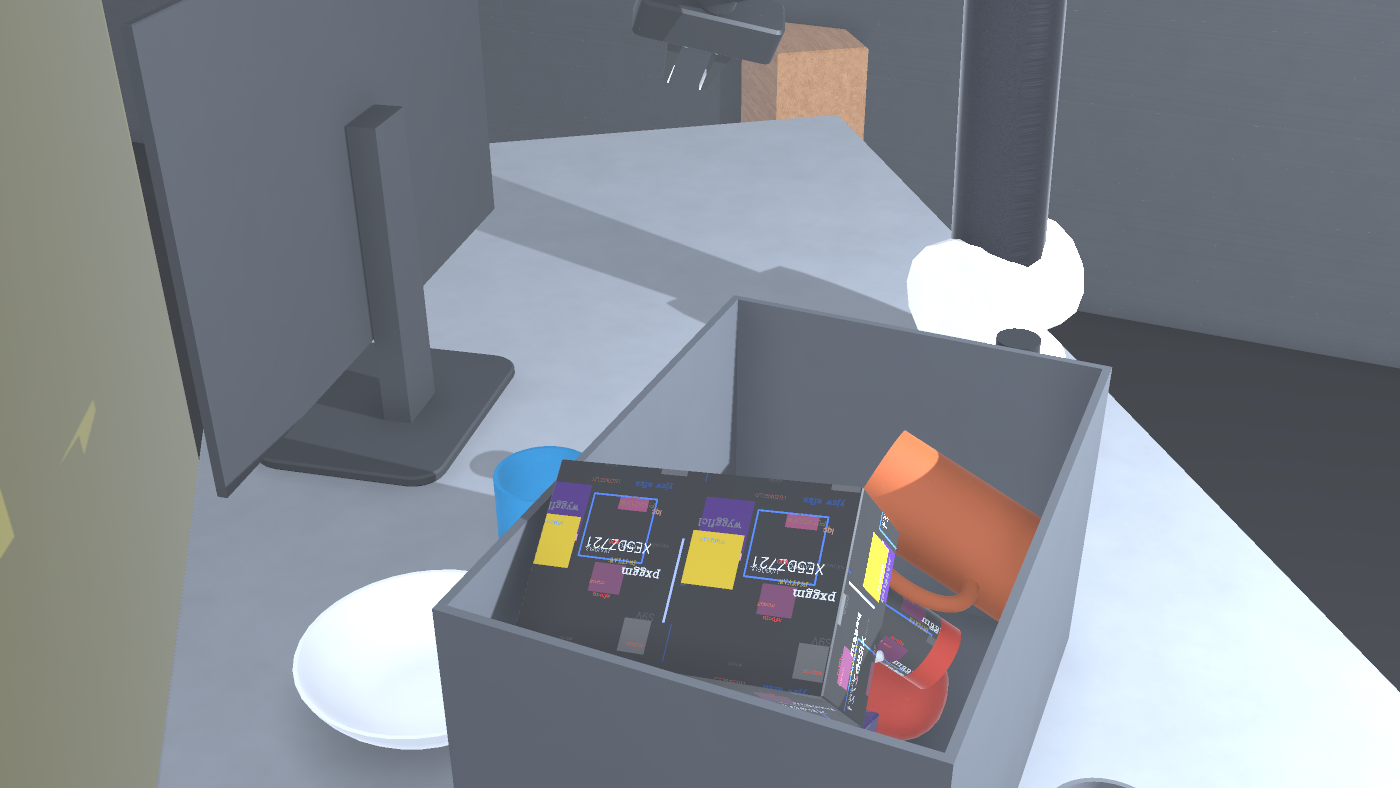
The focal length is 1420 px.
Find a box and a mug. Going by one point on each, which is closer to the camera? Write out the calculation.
Box: at (719, 579), depth: about 70.0 cm
Mug: at (951, 528), depth: about 86.3 cm
Depths: 70.0 < 86.3
Closer to the camera: box
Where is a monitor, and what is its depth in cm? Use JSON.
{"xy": [319, 224], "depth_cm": 110.1}
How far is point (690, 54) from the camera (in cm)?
341.3
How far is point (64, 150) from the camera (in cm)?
141.8
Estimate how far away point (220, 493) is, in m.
1.011
